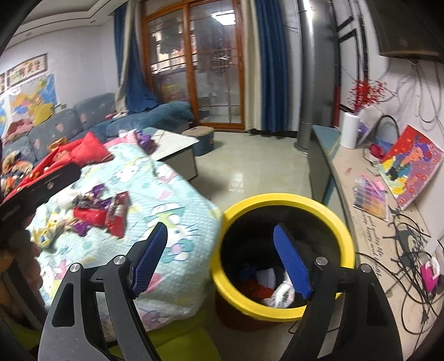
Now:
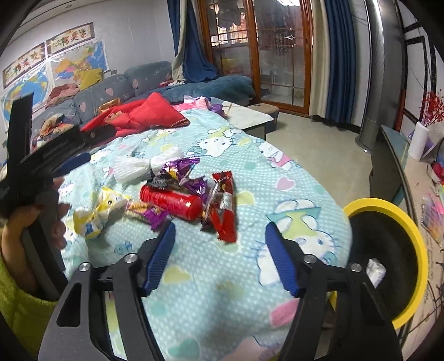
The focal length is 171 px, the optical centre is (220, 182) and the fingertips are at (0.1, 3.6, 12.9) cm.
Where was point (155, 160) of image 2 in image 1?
[84, 189]
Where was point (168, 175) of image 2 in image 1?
[88, 198]
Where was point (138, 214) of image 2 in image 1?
[71, 226]
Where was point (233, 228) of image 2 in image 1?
[122, 228]
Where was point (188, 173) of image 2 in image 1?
[99, 195]
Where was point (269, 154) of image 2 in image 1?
[163, 174]
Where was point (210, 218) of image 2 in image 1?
[108, 222]
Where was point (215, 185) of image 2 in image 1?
[113, 201]
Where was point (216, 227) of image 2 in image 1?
[110, 228]
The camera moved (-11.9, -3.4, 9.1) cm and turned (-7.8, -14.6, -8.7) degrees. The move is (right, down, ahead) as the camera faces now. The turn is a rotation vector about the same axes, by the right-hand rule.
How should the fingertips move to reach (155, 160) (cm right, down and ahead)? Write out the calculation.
In image 1: (84, 189)
Lens distortion: too large to triangulate
Depth by eye ≈ 30.2 cm
Right of the camera ≈ -12.2 cm
Down from the camera ≈ -4.2 cm
From the fingertips = (right, down, depth) - fingertips = (-12.2, -4.2, 30.2) - (0.1, 3.6, 12.9) = (-12.3, -7.8, 17.3) cm
Between the fingers? no
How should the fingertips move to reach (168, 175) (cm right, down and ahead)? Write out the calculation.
In image 1: (88, 198)
Lens distortion: too large to triangulate
Depth by eye ≈ 23.8 cm
Right of the camera ≈ -7.5 cm
Down from the camera ≈ -0.9 cm
From the fingertips = (right, down, depth) - fingertips = (-7.5, -0.9, 23.8) - (0.1, 3.6, 12.9) = (-7.6, -4.5, 10.9) cm
Between the fingers? no
